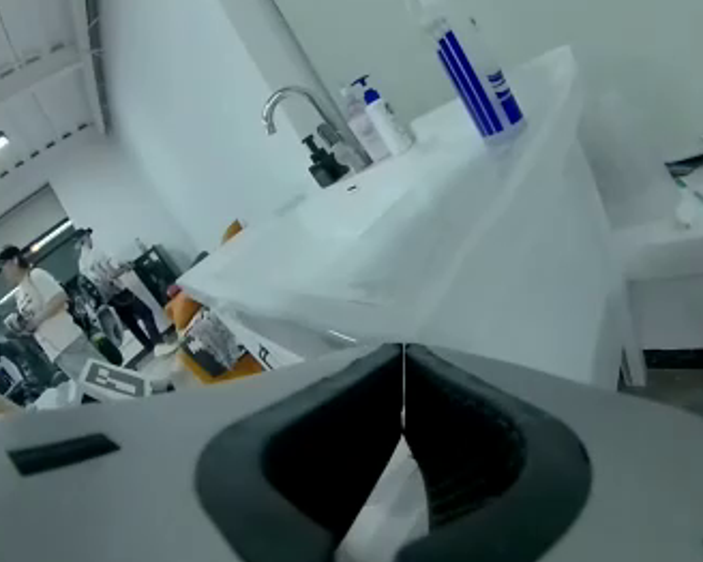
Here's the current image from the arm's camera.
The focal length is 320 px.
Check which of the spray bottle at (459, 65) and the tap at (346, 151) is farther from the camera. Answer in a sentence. The tap sits farther back.
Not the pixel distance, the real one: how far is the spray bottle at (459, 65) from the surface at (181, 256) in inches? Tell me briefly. Best guess: 176.5 inches.
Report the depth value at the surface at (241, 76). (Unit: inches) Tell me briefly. Roughly 35.7 inches from the viewpoint.
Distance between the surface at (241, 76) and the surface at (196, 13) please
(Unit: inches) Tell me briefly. Just about 12.3 inches.
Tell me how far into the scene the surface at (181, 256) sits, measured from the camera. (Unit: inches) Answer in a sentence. I'd estimate 162.2 inches.
